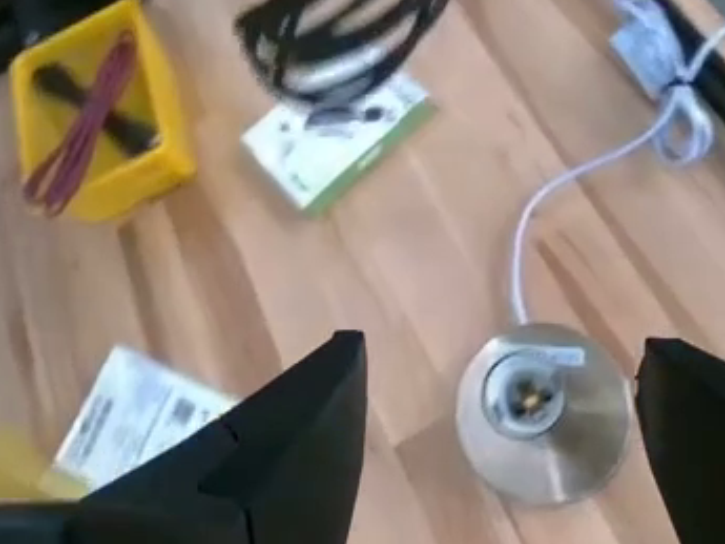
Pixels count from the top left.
With 12 o'clock as straight ahead, which is closer to the direction of the white card at <150, 406> for a viewer in front of the camera looking back at it: 3 o'clock or 9 o'clock?
Answer: 3 o'clock
Would the white card at <150, 406> survive a crop that discards everything to the right of the gripper?
Answer: yes
